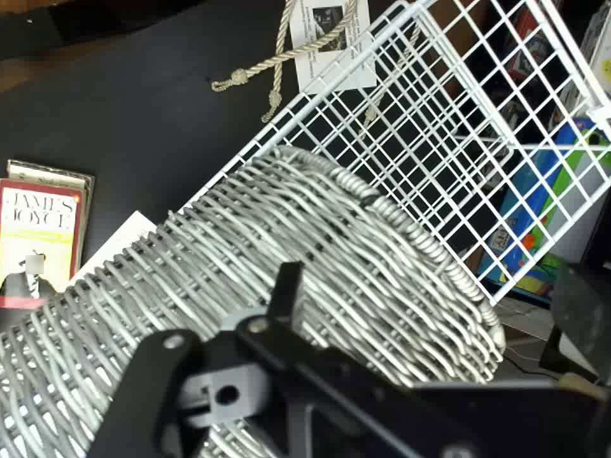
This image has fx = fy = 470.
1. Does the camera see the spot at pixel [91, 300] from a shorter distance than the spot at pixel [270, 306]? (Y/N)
N
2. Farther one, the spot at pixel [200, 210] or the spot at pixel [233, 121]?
The spot at pixel [233, 121]
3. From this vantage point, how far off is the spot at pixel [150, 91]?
70.8 cm
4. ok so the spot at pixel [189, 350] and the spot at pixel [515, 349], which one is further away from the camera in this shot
The spot at pixel [515, 349]
